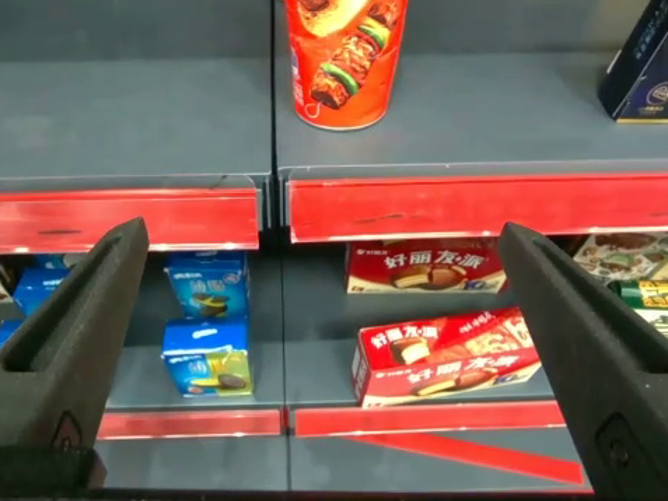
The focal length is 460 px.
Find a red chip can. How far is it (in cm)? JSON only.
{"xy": [346, 30], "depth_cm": 26.0}
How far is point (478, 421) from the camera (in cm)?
62.4
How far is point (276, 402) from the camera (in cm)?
61.8
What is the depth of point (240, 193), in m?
0.283
